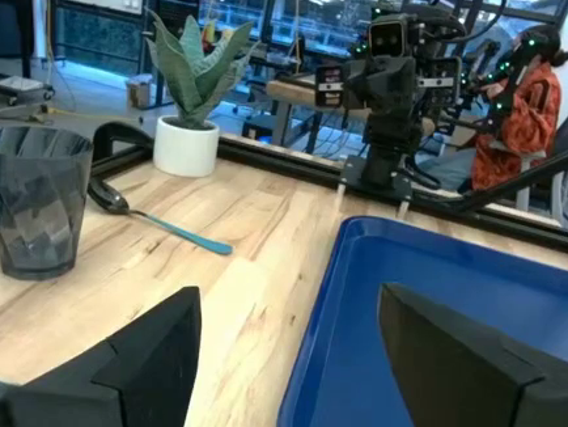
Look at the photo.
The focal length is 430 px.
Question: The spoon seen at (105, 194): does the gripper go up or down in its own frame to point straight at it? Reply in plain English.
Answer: For pointing at the spoon seen at (105, 194), the required vertical shift in the gripper frame is down.

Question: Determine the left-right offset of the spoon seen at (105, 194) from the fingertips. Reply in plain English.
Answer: Laterally, the spoon seen at (105, 194) lies away from the gripper tips by 18.4 centimetres to the left.

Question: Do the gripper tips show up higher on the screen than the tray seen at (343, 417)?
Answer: Yes.

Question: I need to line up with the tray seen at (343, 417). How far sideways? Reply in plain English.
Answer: The lateral move that lines the hand up with the tray seen at (343, 417) is 5.4 centimetres to the right.

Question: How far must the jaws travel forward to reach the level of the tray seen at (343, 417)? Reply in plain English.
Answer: The approach-axis offset between the TCP and the tray seen at (343, 417) is 13.3 centimetres.

